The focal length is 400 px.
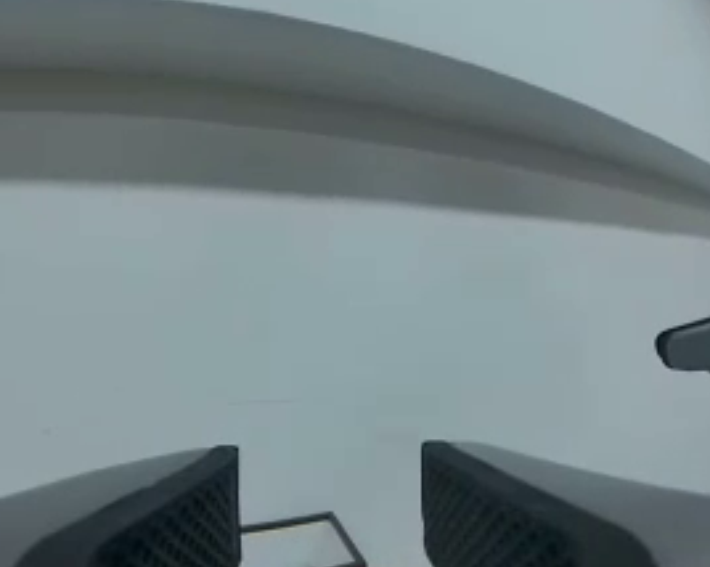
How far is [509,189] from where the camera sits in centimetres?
70.8

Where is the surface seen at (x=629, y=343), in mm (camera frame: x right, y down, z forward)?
(649, 148, 851)

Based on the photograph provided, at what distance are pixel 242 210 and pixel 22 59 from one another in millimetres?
350

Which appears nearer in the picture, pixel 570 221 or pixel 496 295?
pixel 496 295

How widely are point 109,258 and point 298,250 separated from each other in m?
0.239

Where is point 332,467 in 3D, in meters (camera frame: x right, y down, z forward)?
(-0.030, 0.256, 0.531)

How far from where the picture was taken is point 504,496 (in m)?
0.069

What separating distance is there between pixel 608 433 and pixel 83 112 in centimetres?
113.4

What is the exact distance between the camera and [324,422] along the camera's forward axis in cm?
53.1

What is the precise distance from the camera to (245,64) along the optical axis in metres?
0.454

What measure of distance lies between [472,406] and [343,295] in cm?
29.3

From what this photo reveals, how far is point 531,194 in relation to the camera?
2.399 ft

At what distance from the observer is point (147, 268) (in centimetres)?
44.9

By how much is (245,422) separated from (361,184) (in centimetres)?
36.9

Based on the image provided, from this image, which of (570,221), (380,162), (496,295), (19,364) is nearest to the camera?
(19,364)

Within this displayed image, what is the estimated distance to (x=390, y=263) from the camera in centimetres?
58.9

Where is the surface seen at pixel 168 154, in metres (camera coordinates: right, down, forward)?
(-0.239, -0.163, 0.464)

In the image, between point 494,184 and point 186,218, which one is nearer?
point 186,218

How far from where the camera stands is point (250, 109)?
511 millimetres

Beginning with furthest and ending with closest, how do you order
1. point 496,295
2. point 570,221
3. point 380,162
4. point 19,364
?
1. point 570,221
2. point 496,295
3. point 380,162
4. point 19,364

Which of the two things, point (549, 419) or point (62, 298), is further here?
point (549, 419)

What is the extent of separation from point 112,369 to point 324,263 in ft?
0.993

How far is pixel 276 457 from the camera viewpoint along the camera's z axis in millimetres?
501
